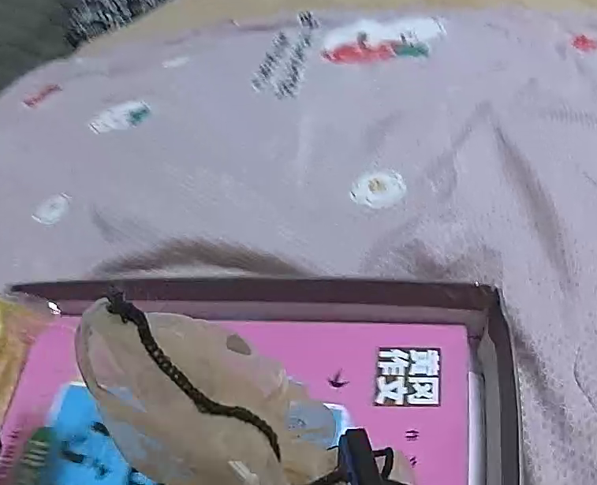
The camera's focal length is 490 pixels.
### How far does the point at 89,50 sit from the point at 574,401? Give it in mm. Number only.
947

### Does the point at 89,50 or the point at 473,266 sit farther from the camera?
point at 89,50

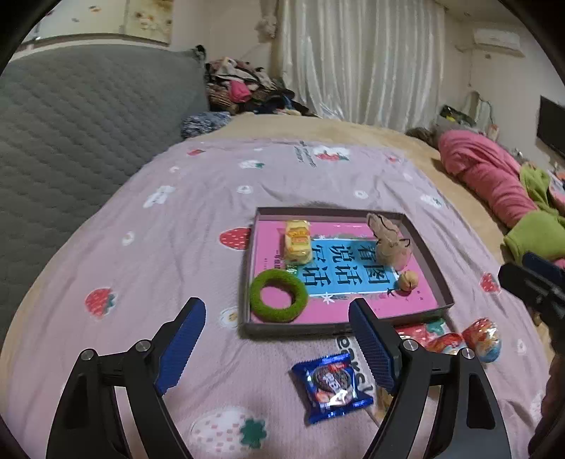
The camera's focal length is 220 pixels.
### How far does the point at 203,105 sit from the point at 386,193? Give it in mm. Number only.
1343

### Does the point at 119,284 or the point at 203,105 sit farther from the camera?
point at 203,105

